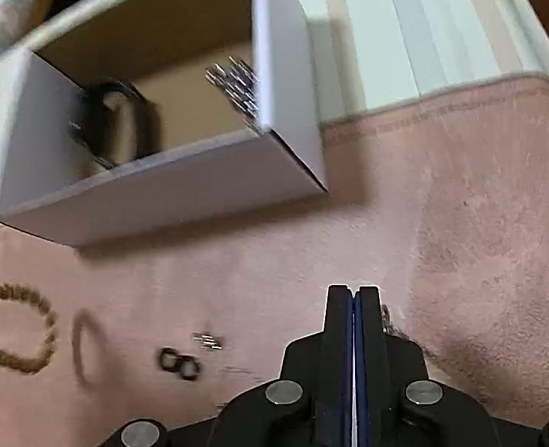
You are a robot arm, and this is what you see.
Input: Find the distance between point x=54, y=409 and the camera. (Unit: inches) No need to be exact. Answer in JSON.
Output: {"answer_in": 10}
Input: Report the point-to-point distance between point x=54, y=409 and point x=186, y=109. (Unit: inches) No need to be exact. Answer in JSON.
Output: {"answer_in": 9}
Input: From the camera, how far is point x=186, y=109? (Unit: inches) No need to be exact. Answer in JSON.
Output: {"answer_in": 11}
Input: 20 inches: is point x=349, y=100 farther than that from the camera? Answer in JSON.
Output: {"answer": false}
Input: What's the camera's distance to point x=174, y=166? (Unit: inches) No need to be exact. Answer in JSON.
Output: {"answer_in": 7}
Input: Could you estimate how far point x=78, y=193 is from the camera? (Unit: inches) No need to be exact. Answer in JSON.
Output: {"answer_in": 8}
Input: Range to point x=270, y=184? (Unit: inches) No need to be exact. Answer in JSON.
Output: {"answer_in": 8}
